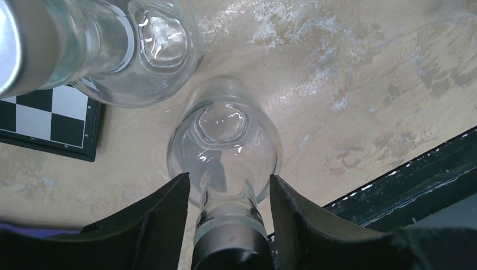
How far must I translate sideways so my jaws align with the bottle near (116, 47) (millimetres)? 51 mm to the left
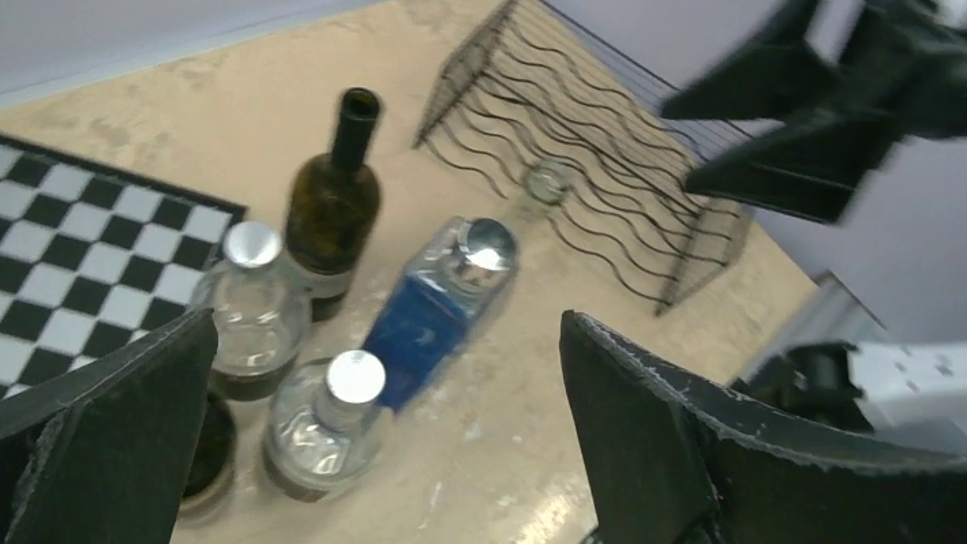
How far must I translate sideways so my jaws align with the blue bottle (millimetres)? 31 mm to the right
